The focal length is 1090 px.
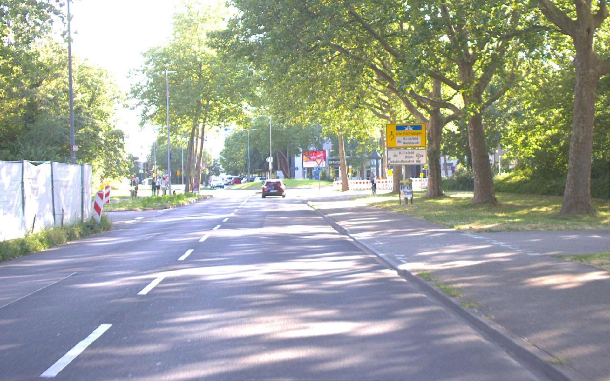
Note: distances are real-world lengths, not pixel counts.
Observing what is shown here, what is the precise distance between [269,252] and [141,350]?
13.7m

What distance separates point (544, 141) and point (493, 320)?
204ft

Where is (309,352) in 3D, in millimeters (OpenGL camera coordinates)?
(62, -1588, -10506)

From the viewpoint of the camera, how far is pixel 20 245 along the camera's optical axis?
24007mm

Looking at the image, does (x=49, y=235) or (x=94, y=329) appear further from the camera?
(x=49, y=235)

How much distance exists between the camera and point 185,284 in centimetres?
1722

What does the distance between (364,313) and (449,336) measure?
2.05 m

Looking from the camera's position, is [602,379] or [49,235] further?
[49,235]

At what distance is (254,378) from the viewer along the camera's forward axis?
9.12 metres

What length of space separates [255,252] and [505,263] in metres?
6.27

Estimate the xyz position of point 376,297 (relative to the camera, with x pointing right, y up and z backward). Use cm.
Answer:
(103, -156, -1544)

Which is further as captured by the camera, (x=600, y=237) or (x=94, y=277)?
(x=600, y=237)

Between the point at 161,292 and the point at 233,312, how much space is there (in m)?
2.77

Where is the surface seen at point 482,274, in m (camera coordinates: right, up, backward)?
(2.95, -1.44, -17.87)

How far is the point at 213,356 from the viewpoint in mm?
10341

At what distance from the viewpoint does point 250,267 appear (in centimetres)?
2034

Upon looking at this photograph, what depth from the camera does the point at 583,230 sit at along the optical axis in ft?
95.6

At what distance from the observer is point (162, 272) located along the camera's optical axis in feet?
64.0

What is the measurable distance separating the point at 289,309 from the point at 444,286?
294 centimetres

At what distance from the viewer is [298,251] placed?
24537mm

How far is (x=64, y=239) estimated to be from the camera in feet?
89.4

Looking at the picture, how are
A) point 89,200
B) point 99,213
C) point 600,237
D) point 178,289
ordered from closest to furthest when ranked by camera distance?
point 178,289 → point 600,237 → point 89,200 → point 99,213

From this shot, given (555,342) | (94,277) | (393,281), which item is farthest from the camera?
(94,277)
